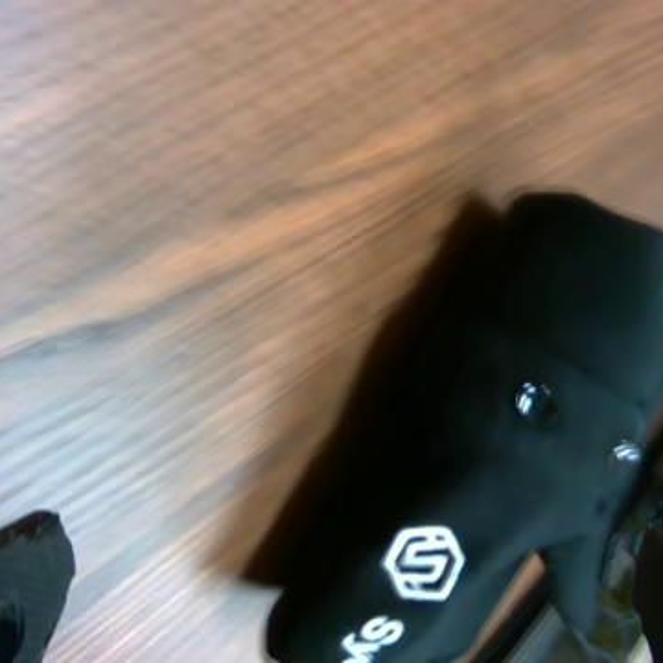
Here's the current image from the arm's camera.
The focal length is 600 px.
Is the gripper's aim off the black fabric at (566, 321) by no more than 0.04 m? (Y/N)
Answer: N
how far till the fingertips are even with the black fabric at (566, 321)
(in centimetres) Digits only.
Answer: 9.1
